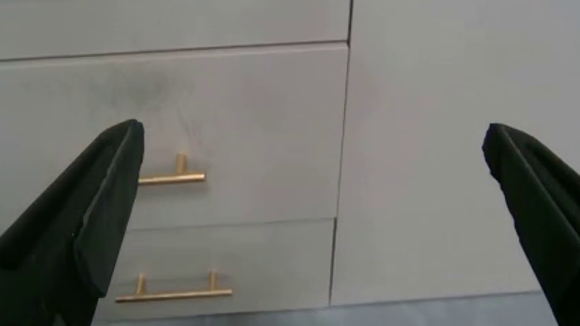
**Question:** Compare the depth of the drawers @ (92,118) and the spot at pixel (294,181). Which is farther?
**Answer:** spot at pixel (294,181)

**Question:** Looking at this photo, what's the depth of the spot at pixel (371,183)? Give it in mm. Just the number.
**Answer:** 477

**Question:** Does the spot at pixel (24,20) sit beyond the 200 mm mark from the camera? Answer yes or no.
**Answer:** Yes.

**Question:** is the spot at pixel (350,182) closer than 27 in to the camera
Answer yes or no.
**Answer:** Yes.

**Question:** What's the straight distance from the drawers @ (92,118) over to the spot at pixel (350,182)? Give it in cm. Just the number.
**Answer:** 25.5

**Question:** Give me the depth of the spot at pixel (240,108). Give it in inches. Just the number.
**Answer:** 15.3

